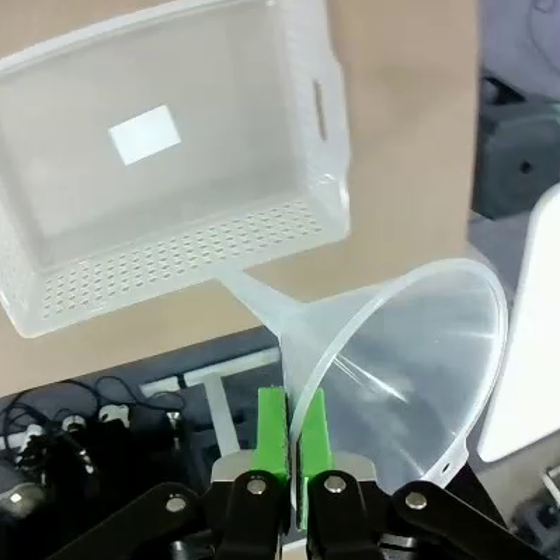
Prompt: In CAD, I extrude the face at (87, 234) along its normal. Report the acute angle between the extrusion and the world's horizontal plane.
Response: ~90°

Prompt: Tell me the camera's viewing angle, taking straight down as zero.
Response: ~37°

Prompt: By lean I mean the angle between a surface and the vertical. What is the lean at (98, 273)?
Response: ~4°

